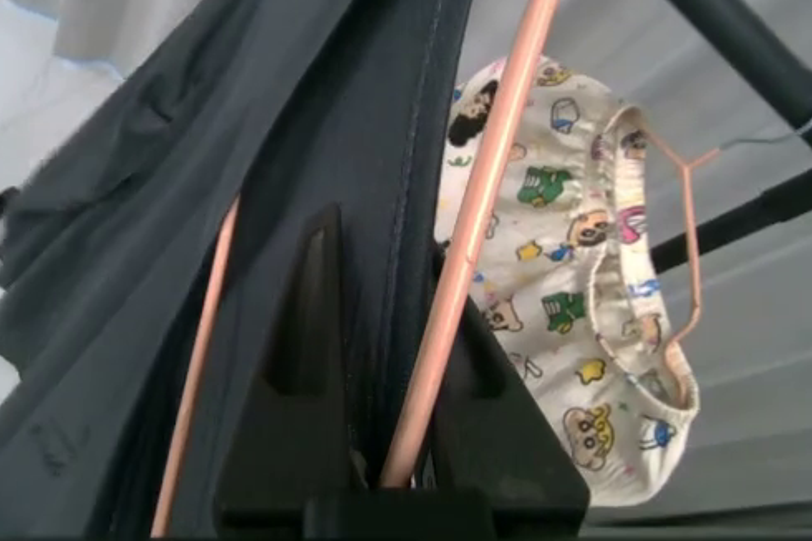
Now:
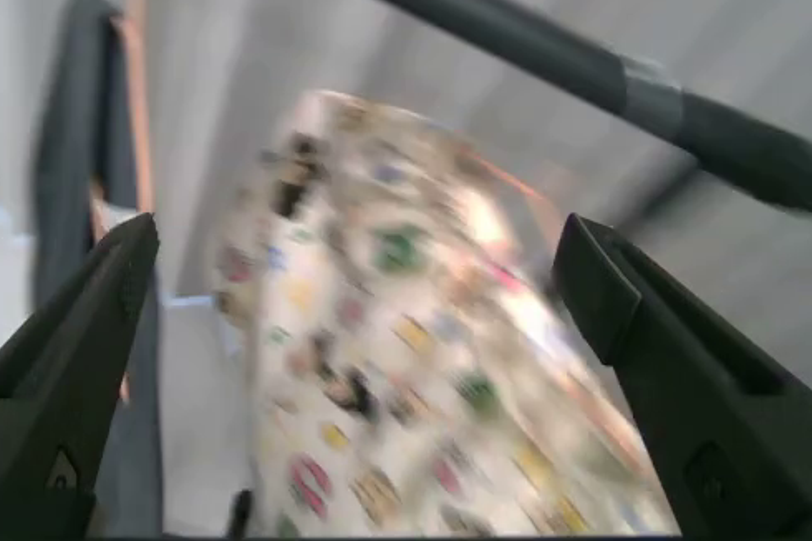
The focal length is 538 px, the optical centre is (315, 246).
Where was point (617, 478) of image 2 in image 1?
[674, 390]
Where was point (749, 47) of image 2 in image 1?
out of view
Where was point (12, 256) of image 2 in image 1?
hidden
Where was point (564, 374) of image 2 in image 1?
[654, 306]
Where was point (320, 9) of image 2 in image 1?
out of view
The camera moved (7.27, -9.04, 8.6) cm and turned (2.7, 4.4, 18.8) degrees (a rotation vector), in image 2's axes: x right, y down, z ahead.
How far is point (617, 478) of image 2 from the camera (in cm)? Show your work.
Match in image 1: (674, 390)
Lens distortion: small
Without the rotation = (674, 390) rotated by (-2.7, -4.4, -18.8) degrees = (650, 297)
Disparity in y = 297 - 478 = -181 px
Pixels from centre = 297 - 246 = 51 px
Depth = (focal length * move down - pixels from centre * move ahead) / disparity = (538 * (-9.04) - 51 * 8.6) / (-181) = (-4863.52 - 438.6) / (-181) = -5302.12 / (-181) = 29.3 cm
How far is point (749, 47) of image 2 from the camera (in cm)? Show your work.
Match in image 1: out of view, so can't triangulate
Depth by eye ~ 79.1 cm
